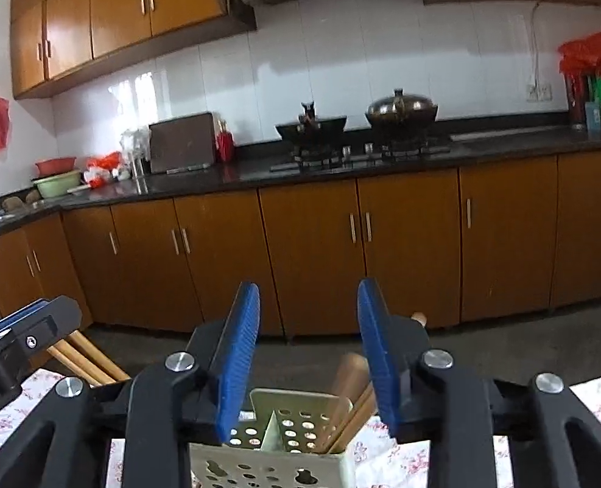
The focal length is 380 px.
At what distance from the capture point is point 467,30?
1510mm

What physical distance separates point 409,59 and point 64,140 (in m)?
2.298

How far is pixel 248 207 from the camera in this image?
4.753ft

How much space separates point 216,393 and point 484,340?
1560 mm

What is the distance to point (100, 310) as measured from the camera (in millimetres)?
1856

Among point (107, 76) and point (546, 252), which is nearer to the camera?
point (546, 252)

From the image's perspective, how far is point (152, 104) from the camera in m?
1.988

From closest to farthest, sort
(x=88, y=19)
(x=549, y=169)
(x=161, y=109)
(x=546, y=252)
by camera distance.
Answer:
(x=549, y=169), (x=546, y=252), (x=88, y=19), (x=161, y=109)

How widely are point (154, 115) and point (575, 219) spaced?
221.7 cm

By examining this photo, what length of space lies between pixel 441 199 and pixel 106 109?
2.033 meters

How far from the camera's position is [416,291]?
143.5 centimetres

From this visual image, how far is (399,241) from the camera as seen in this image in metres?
1.377

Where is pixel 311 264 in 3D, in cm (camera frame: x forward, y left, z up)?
(147.8, -4.3, -8.0)

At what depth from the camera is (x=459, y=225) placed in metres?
1.310

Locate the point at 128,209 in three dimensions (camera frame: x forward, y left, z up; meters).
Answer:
(1.575, 0.781, 0.141)

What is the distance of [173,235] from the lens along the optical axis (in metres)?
1.565

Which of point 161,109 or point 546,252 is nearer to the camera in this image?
point 546,252

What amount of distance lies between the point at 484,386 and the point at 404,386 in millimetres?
18

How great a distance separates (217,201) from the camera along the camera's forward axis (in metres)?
1.466

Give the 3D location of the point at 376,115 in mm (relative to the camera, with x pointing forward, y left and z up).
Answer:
(1445, -311, 519)

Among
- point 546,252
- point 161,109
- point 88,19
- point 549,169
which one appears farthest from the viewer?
point 161,109

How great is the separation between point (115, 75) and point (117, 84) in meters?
0.061

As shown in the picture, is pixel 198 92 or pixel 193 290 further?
pixel 198 92
